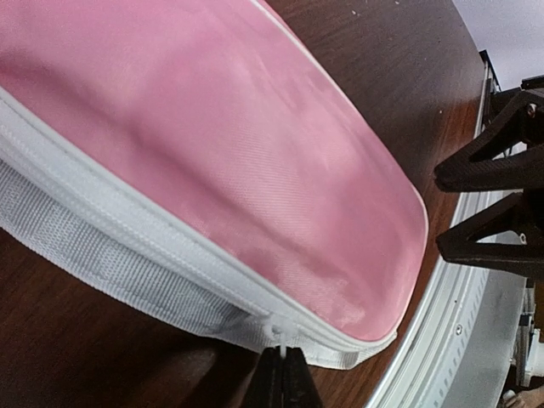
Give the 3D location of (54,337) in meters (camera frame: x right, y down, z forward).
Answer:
(-0.070, 0.039, 0.065)

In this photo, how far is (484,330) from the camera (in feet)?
0.901

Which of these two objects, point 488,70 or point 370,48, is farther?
point 488,70

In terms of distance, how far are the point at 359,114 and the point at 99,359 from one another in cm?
16.1

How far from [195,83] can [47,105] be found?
0.165ft

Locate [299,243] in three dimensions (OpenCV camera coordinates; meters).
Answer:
(0.007, 0.011, 0.103)

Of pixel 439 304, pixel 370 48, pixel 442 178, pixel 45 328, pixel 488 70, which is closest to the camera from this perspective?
pixel 45 328

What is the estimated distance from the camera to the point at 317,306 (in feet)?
0.334

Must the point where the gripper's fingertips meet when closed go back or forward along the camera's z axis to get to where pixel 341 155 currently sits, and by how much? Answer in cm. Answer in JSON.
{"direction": "forward", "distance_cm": 3.7}

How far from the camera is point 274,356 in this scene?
84 millimetres

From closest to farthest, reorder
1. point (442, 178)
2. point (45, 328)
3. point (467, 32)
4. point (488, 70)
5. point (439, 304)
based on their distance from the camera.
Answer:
point (45, 328) → point (442, 178) → point (439, 304) → point (467, 32) → point (488, 70)

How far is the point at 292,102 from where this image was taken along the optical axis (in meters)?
0.120

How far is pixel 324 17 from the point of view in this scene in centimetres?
14.6

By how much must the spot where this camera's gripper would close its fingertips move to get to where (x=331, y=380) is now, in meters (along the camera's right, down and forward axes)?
(0.026, 0.033, 0.034)

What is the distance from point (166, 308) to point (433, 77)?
290 millimetres

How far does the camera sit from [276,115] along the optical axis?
0.112m

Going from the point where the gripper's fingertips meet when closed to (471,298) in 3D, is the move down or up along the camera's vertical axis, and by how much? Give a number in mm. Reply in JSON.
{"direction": "down", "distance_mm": 36}

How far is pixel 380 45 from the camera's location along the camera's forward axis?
17.9 centimetres

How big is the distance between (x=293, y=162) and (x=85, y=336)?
0.099 metres

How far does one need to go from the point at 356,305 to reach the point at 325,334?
1.9cm

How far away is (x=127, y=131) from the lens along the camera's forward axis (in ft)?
0.244

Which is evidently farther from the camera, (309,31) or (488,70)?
(488,70)

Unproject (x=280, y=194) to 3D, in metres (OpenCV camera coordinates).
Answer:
(0.001, -0.007, 0.105)

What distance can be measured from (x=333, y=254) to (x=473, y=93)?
39.0 cm

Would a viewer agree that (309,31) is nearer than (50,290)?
No

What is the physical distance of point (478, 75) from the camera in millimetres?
381

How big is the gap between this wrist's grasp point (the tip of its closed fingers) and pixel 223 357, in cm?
2.2
